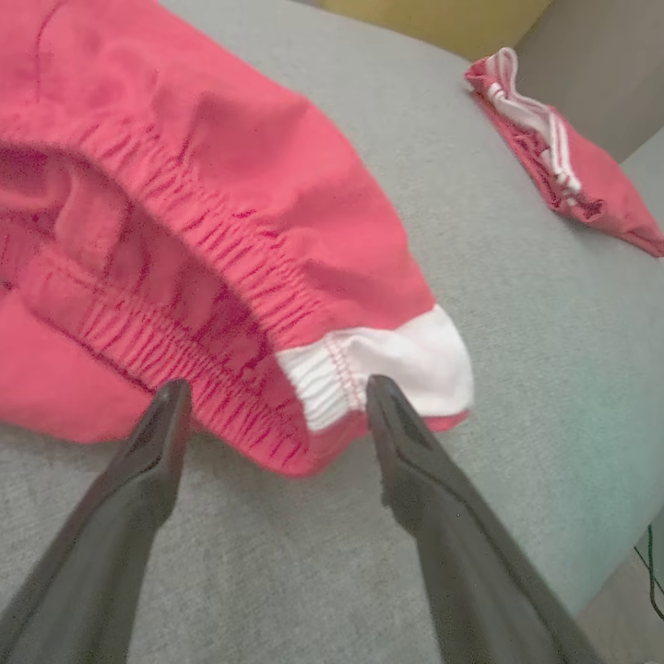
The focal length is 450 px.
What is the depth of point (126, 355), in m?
0.123
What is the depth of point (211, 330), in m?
0.127
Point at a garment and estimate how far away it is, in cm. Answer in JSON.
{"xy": [586, 187], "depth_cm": 33.8}
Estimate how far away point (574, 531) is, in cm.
21.6
